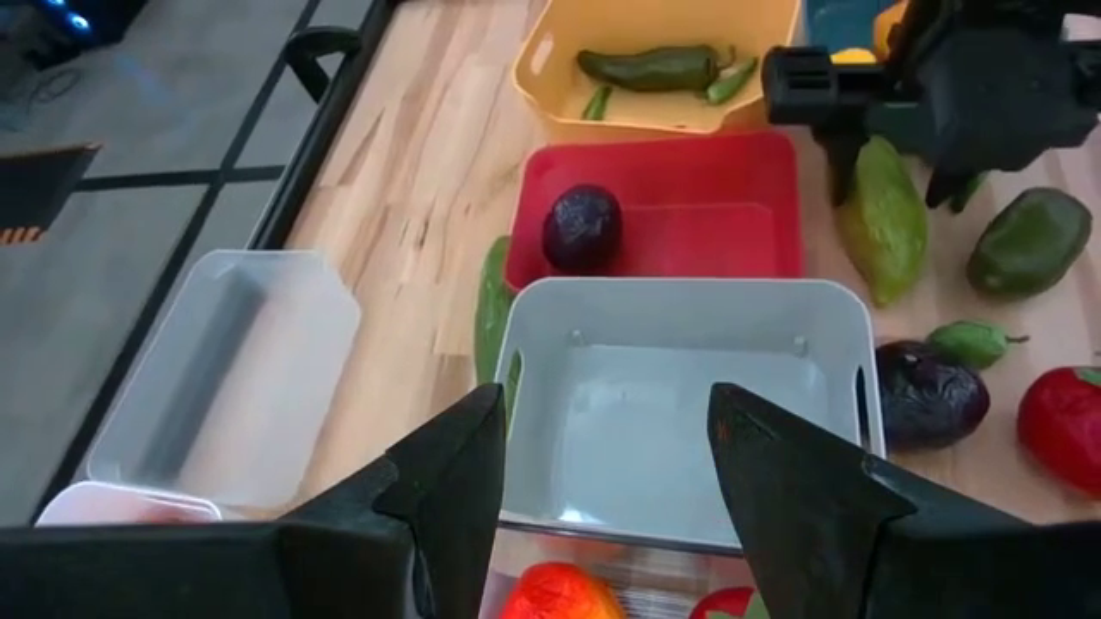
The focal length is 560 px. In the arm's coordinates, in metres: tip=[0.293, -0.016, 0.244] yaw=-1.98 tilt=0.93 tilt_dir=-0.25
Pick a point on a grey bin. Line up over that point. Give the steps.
Grey bin: pixel (680, 310)
Where the gripper would land: (666, 576)
Offset right in the picture ≈ 0.025 m
Offset up in the picture ≈ 0.142 m
Picture right, in the arm's axes = (cos(yaw), sin(yaw)) = (cos(-1.98), sin(-1.98)) = (-0.398, -0.917)
Picture up, in the arm's axes = (-sin(yaw), cos(yaw)) = (0.917, -0.398)
Move = offset right × picture right + offset up × picture up = 0.025 × (-0.398, -0.917) + 0.142 × (0.917, -0.398) = (0.120, -0.079) m
Target = tip + move = (0.293, -0.016) + (0.120, -0.079) = (0.413, -0.095) m
Length of the move = √(0.120² + (-0.079)²) = 0.144 m
Lined up already (within 0.02 m)? 0.144 ≥ 0.02, so no
